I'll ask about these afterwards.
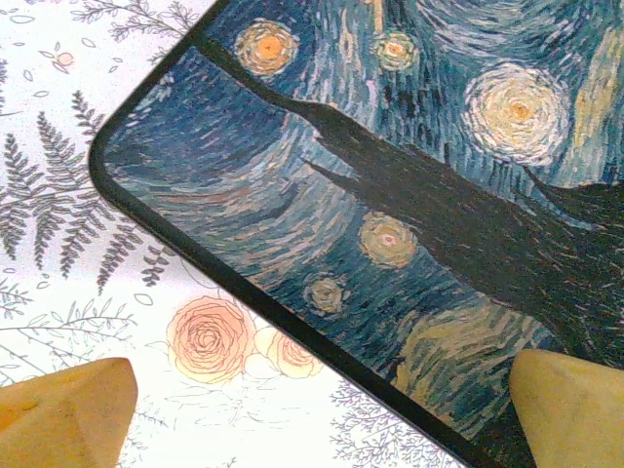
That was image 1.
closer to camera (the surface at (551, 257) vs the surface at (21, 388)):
The surface at (21, 388).
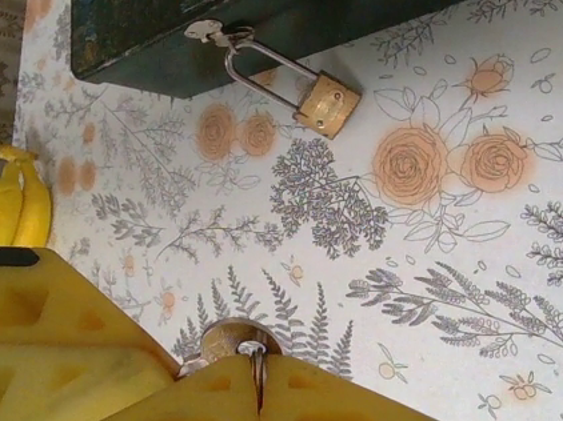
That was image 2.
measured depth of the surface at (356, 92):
27.7 cm.
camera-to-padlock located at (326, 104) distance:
27.3 cm.
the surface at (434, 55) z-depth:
25.5 cm.
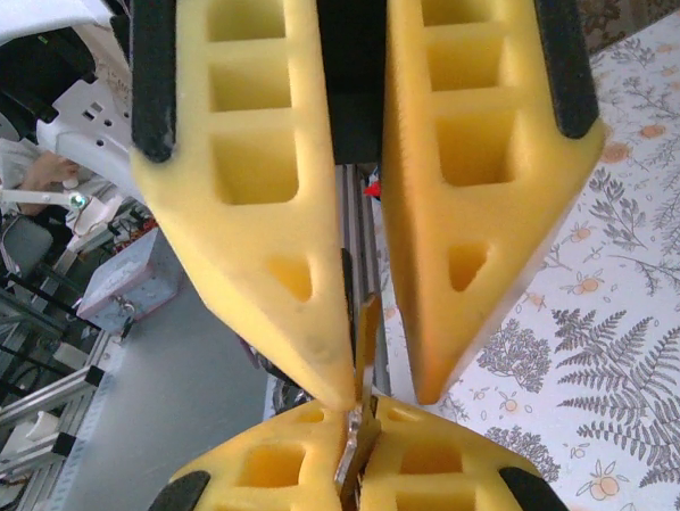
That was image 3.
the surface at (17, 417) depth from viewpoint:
77.9 cm.
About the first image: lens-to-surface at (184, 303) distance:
17.6 cm.
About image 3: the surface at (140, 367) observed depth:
71.8 cm.
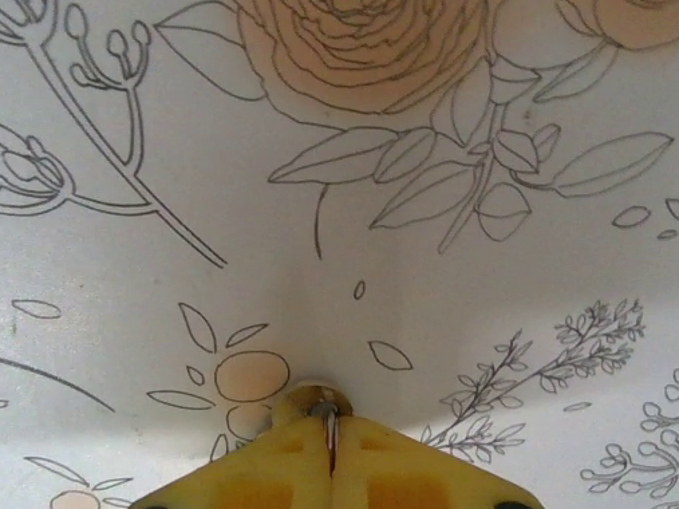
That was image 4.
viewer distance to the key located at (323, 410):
9.3 cm.
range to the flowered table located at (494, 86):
7.6 cm.
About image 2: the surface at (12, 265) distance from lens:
10.6 cm.
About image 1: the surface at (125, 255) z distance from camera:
17.8 cm.
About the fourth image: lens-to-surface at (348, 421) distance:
8.8 cm.
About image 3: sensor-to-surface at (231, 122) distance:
5.7 cm.
